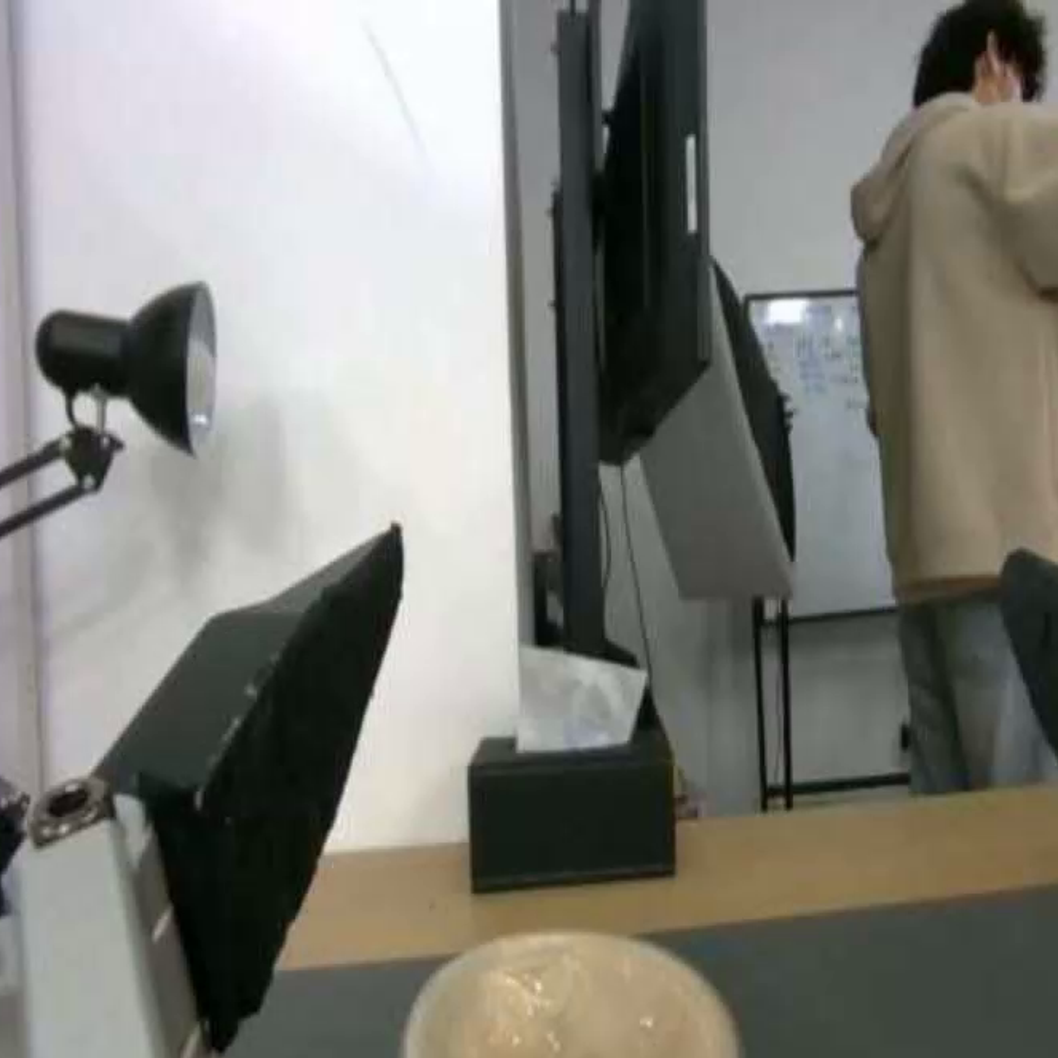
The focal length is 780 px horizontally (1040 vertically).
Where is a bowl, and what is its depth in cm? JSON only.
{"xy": [573, 1006], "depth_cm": 43.9}
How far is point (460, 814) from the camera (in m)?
0.889
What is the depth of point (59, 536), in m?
0.859
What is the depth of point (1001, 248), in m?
1.327
